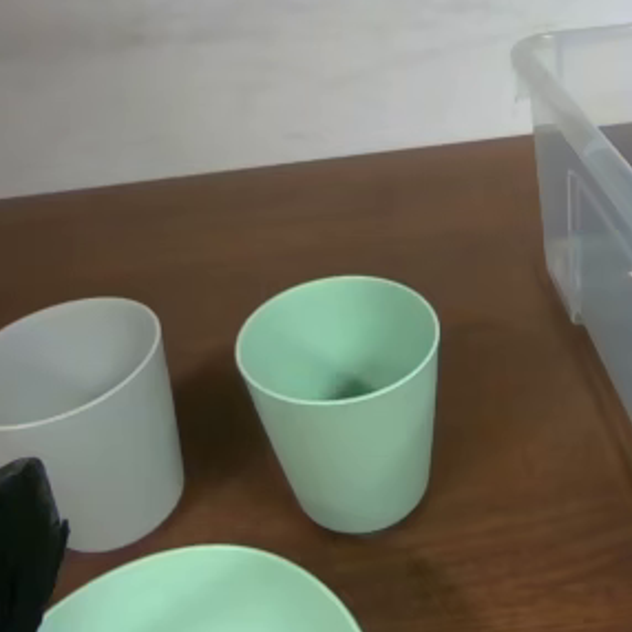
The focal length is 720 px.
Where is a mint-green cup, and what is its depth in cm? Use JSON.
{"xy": [341, 339], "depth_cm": 31.5}
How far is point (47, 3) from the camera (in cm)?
55.1
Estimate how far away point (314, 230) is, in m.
0.517
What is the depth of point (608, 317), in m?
0.335
